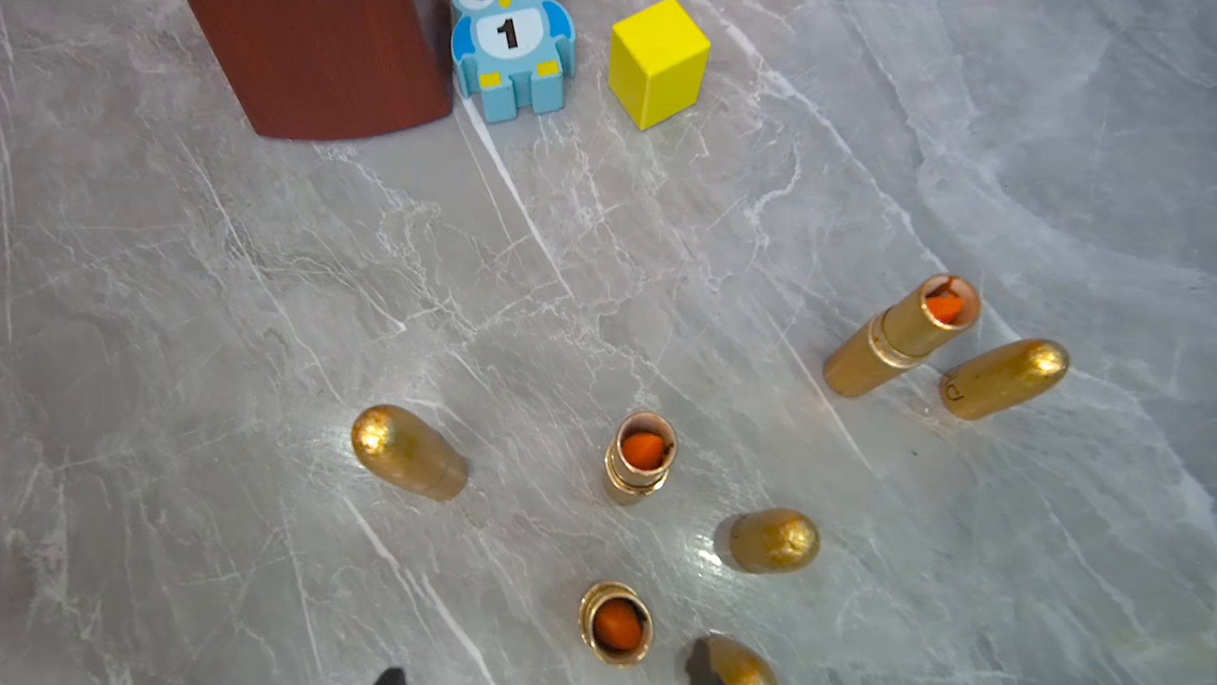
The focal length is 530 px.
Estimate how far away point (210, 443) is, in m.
0.208
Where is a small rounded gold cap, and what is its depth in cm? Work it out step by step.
Position in the image: (773, 538)
Opposite edges: (774, 509), (774, 572)
Span in pixels = 572 - 509 = 63 px
True span: about 1.8 cm
Distance from the camera = focal length * true span / span in pixels = 530 * 1.8 / 63 = 15.1 cm
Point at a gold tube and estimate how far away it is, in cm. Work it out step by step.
Position in the image: (404, 452)
Opposite edges: (389, 481), (429, 427)
Span in pixels = sqrt((429 - 389)^2 + (481 - 427)^2) = 67 px
True span: about 1.7 cm
Distance from the camera = focal length * true span / span in pixels = 530 * 1.7 / 67 = 13.4 cm
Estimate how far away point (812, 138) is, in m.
0.233
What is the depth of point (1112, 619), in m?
0.176
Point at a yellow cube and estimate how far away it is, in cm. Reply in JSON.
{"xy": [657, 62], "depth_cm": 21.1}
